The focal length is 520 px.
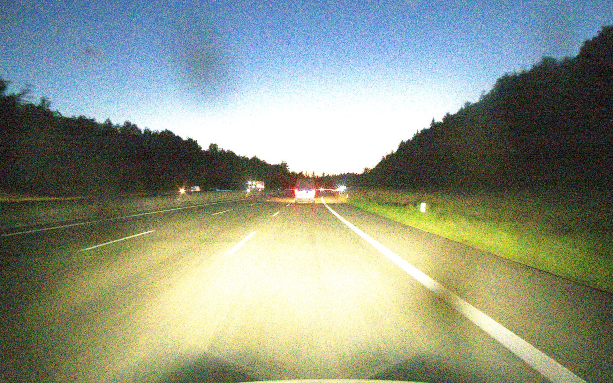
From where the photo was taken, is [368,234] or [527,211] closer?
[368,234]

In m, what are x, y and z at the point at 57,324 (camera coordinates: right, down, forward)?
(-2.85, 1.46, 5.78)

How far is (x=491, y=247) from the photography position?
1394cm

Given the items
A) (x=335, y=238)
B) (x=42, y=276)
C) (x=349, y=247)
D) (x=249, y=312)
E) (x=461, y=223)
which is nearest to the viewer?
(x=249, y=312)

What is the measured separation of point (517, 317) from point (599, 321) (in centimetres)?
95

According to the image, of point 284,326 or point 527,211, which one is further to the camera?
point 527,211

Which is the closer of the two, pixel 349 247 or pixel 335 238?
pixel 349 247

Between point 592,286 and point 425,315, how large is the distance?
394 cm

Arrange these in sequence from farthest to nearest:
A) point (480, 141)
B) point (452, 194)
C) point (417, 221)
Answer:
point (480, 141)
point (452, 194)
point (417, 221)

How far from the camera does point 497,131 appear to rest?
140 feet

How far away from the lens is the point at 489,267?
10615 mm

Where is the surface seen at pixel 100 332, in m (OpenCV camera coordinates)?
(-2.25, 1.46, 5.48)

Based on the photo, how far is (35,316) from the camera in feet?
20.3

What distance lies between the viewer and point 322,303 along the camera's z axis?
23.1 ft

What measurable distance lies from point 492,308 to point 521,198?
628 inches

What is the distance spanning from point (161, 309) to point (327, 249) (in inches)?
281

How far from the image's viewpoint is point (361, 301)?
7215 mm

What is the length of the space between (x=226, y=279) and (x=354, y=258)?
12.8 feet

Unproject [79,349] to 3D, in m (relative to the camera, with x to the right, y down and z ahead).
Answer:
(-2.21, 1.46, 4.91)

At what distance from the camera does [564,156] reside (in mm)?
23133

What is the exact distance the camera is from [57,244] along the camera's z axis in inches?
533

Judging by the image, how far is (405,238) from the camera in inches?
673

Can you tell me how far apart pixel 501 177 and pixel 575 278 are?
18213mm
